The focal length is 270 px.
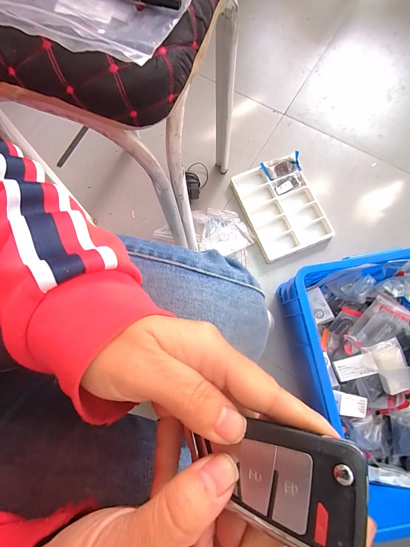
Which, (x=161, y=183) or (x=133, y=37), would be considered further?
(x=161, y=183)

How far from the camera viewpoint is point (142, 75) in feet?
0.715

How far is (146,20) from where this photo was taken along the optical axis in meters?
0.217

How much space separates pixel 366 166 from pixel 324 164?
0.109m

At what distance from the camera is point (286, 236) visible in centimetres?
67.0

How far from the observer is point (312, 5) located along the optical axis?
2.910ft

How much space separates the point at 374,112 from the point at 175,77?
76.8 cm

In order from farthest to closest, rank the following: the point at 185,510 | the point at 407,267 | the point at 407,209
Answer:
the point at 407,209 → the point at 407,267 → the point at 185,510

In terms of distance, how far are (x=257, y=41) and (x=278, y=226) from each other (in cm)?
58.1

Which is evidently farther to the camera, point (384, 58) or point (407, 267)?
point (384, 58)

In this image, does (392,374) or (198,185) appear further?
(198,185)

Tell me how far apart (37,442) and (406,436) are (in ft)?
1.942

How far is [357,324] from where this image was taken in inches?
20.42

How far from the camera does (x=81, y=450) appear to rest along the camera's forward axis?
0.624 ft

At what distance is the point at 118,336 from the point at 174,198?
28.8cm

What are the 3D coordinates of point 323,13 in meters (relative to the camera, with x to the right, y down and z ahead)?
(0.390, -0.855, 0.883)

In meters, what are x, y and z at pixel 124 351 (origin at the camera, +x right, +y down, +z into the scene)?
(-0.034, 0.032, 0.112)

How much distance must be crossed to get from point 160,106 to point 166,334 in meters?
0.222

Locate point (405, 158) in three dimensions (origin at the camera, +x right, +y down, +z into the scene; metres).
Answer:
(0.530, -0.305, 0.710)

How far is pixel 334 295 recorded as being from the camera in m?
0.574

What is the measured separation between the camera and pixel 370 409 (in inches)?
20.37

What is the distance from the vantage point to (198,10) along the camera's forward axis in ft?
0.773

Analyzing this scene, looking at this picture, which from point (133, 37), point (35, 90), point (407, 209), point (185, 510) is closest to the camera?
point (185, 510)
